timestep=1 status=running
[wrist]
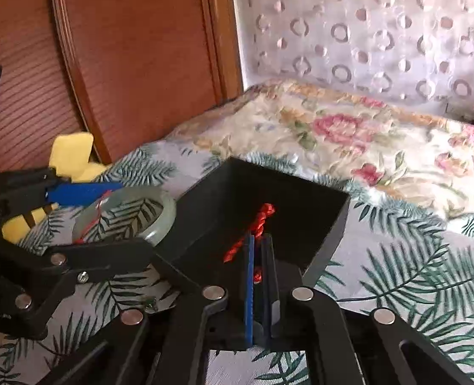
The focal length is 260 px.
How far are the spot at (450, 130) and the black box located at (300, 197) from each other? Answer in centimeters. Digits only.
108.4
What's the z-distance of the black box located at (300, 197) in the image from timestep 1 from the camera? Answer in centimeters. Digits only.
22.2
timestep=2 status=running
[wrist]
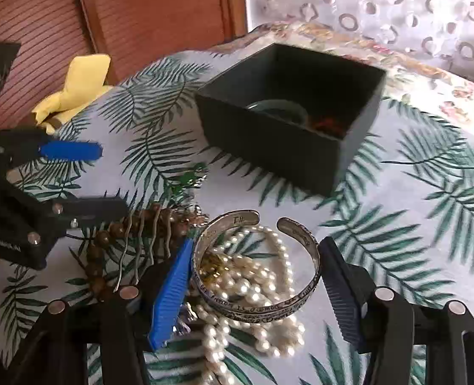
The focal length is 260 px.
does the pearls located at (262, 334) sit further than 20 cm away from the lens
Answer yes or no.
no
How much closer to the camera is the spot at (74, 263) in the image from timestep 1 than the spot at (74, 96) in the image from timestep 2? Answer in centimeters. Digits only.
41.3
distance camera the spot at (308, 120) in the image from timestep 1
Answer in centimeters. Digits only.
101.6
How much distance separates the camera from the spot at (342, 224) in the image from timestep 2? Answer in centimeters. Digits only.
17.1
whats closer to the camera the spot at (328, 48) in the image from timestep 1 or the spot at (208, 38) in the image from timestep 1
spot at (208, 38) in the image from timestep 1
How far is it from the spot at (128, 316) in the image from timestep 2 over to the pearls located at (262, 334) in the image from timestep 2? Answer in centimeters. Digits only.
8.8
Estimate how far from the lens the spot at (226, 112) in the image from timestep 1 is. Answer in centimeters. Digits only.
108.9
